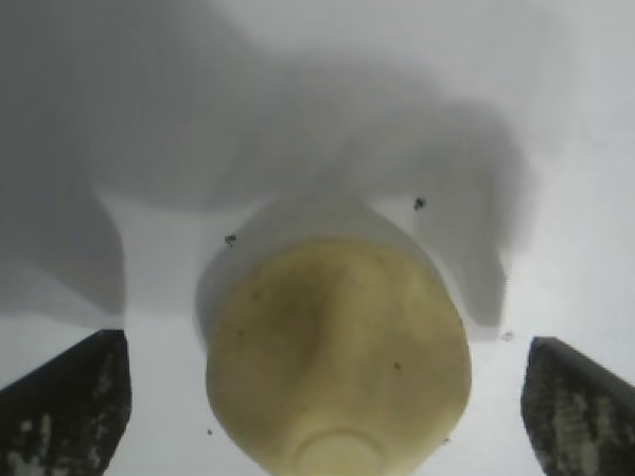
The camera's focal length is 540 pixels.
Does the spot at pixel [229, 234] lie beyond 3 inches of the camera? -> yes
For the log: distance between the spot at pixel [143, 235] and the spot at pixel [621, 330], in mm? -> 132 millimetres
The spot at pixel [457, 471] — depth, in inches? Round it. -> 7 inches
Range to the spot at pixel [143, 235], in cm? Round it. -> 14 centimetres
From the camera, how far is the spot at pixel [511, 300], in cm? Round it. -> 15 centimetres
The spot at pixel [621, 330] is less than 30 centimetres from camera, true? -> yes
